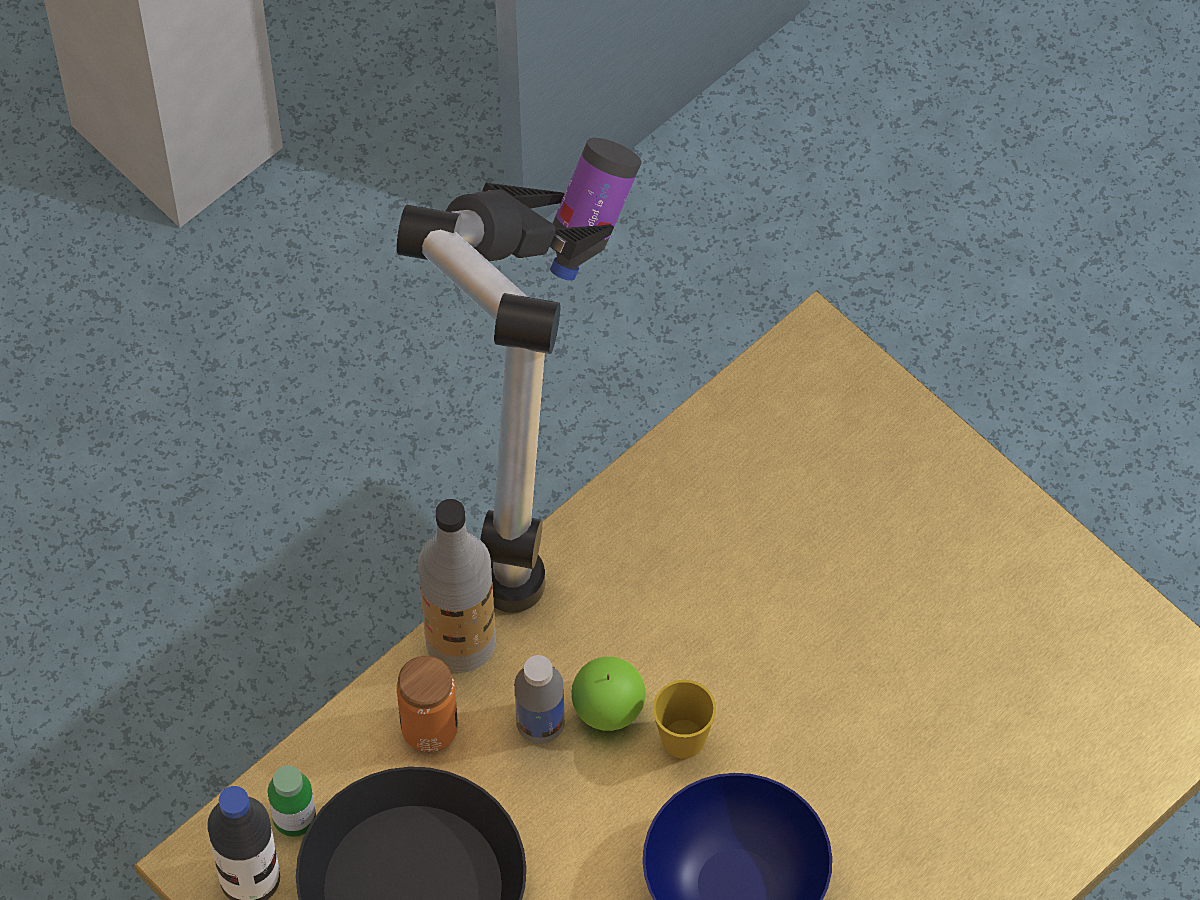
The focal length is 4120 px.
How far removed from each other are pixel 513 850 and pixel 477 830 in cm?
6.0

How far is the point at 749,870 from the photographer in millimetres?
4323

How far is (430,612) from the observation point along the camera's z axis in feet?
14.22

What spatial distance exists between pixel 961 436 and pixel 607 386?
2.707ft

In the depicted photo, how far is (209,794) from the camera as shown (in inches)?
197.92

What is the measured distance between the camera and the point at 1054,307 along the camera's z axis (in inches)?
210.54

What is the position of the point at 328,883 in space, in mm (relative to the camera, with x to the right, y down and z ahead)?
(-285, 454, 4319)

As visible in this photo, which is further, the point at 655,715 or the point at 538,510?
the point at 538,510

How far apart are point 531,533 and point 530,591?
0.10 metres

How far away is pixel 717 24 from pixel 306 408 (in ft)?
2.43

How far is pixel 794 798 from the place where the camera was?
4297 mm

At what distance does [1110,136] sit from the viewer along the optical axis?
547.3 cm

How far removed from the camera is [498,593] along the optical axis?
4.45 metres

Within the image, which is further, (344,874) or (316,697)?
(316,697)

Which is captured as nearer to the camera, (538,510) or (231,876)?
(231,876)

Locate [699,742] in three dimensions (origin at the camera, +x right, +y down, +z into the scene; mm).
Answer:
(105, 309, 4350)

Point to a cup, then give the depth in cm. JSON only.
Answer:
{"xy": [684, 717], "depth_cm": 440.2}

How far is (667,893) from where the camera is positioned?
4288 millimetres
